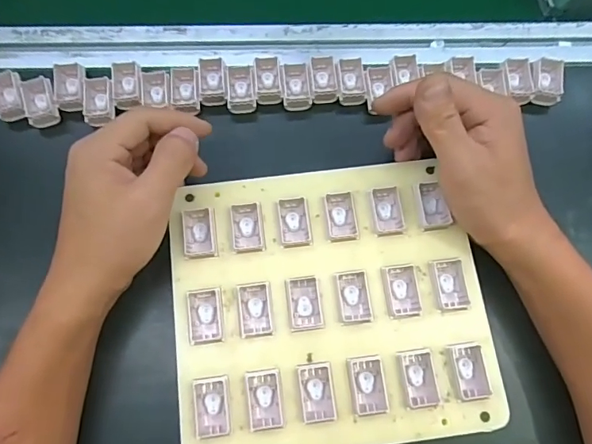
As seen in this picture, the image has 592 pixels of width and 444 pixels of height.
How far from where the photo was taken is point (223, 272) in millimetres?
307

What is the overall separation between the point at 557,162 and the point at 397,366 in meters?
0.206

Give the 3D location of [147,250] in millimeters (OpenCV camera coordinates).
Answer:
(-90, 17, 284)

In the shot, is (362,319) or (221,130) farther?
(221,130)

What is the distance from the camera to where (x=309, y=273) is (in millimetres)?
305

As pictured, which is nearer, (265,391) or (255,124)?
(265,391)

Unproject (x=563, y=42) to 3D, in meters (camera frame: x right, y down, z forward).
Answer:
(0.224, -0.150, 0.391)

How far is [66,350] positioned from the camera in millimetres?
270

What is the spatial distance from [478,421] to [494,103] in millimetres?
192

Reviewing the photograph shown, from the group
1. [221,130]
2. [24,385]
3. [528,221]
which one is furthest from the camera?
[221,130]

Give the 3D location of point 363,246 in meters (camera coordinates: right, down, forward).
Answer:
(0.045, 0.016, 0.312)

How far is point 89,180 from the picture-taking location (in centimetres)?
27.0

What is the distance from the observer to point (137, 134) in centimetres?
28.7

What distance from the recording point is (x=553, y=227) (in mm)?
287

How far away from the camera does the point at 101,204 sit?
268 millimetres

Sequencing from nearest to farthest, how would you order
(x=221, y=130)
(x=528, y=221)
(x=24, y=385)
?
(x=24, y=385)
(x=528, y=221)
(x=221, y=130)

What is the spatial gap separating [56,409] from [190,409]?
0.075 m

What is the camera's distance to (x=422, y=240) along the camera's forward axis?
0.314 meters

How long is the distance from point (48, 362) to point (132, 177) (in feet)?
0.375

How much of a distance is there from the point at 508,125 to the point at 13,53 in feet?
1.234

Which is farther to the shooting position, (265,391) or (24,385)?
(265,391)

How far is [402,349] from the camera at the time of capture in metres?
0.295

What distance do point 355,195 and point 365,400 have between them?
0.134 metres
